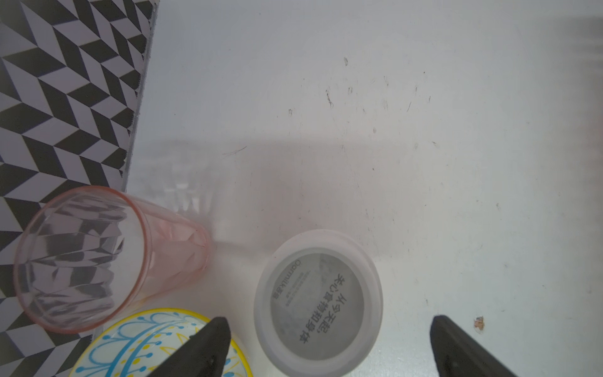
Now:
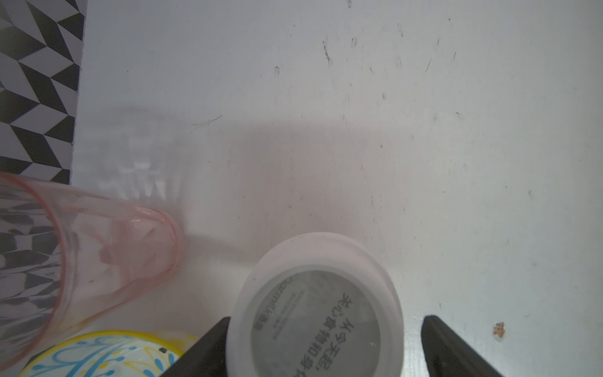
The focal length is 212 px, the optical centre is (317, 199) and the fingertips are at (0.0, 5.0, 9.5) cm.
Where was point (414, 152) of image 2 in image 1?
[400, 173]
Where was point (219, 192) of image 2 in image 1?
[242, 206]
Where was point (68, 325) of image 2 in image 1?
[136, 300]
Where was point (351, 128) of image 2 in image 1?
[349, 155]
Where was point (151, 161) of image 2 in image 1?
[189, 182]
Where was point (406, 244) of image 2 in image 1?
[395, 248]
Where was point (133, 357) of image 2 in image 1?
[179, 333]
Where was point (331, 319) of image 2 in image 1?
[329, 293]
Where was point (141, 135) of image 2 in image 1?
[183, 162]
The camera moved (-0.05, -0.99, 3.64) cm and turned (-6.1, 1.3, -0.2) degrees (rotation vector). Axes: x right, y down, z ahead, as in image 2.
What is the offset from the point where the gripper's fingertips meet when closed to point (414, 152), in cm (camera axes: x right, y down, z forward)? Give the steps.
In image 1: (400, 173)
Lens distortion: small
With the camera's turn undone = (400, 173) rotated by (6.1, -1.3, 0.2) degrees = (396, 150)
Disparity in x = 396 - 414 = -18 px
Pixels from centre = 396 - 317 = 79 px
Depth = (focal length * move right - pixels from centre * move ahead) / disparity = (212 * (-0.05) - 79 * 3.64) / (-18) = (-10.6 - 287.56) / (-18) = -298.16 / (-18) = 16.6 cm
Right of the camera ≈ 7.6 cm
Down from the camera ≈ -3.5 cm
Offset = (right, down, depth) - fingertips = (7.6, -3.5, 16.6) - (0.0, 5.0, 9.5) = (7.6, -8.5, 7.1) cm
Is that point where the fingertips would close? no
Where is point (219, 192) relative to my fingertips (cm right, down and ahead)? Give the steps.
In image 1: (242, 206)
Lens distortion: small
With the camera's turn undone = (242, 206) rotated by (6.1, -1.3, 0.2) degrees = (236, 183)
Disparity in x = 236 - 219 = 17 px
Pixels from centre = 236 - 317 = -81 px
Depth = (focal length * move right - pixels from centre * move ahead) / disparity = (212 * (-0.05) - (-81) * 3.64) / 17 = (-10.6 - (-294.84)) / 17 = 284.24 / 17 = 16.7 cm
Right of the camera = (x - centre x) * depth / focal length = (219 - 317) * 16.7 / 212 = -7.7 cm
Down from the camera = (y - centre y) * depth / focal length = (192 - 199) * 16.7 / 212 = -0.6 cm
Offset = (right, down, depth) - fingertips = (-7.7, -0.6, 16.7) - (0.0, 5.0, 9.5) = (-7.7, -5.6, 7.2) cm
Is that point where the fingertips would close? no
